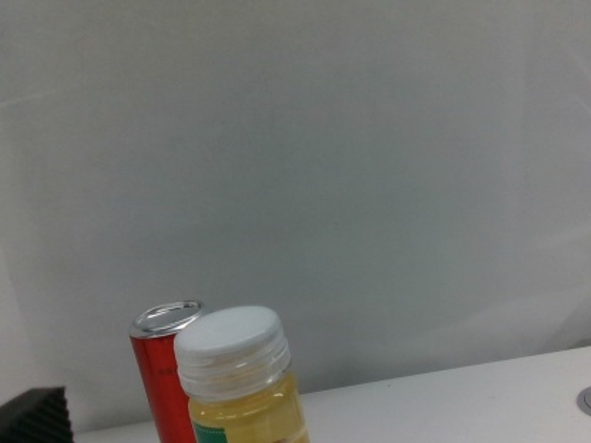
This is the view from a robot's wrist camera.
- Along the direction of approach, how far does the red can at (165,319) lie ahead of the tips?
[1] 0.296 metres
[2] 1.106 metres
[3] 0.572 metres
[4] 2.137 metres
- [1]
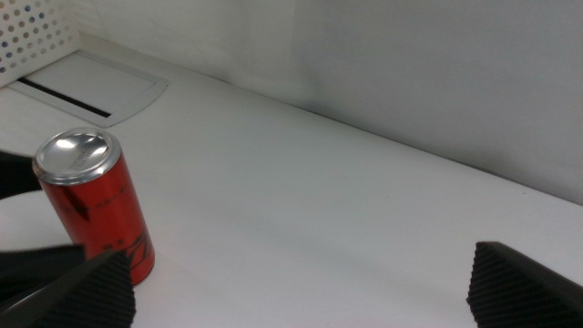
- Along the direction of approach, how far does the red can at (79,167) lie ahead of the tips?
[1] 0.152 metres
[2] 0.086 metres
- [1]
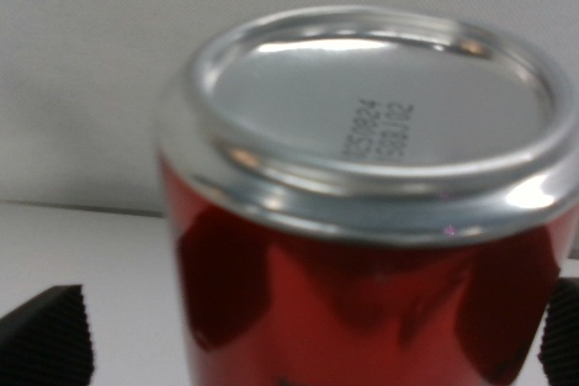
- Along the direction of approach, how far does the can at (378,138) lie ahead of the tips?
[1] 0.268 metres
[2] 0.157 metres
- [2]
